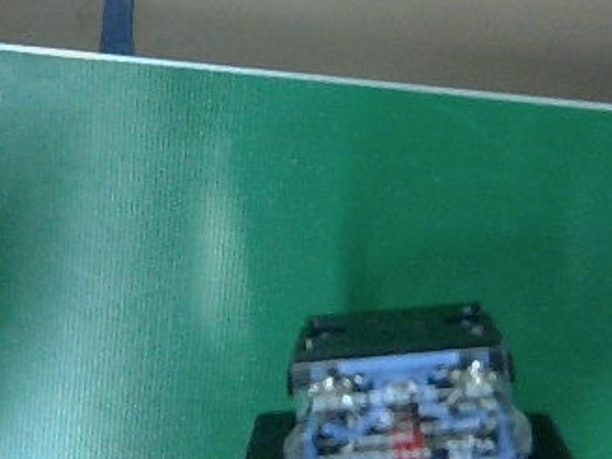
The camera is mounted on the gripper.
Q: How far into the scene is point <385, 316>, counting from the camera in mm? Roughly is fine.
A: 164
Q: Please verify whether the lens is less than 90 mm from point <336, 157>.
A: no
Q: How far is point <551, 431> from where the picture was taken in mm? Roughly is fine.
A: 149
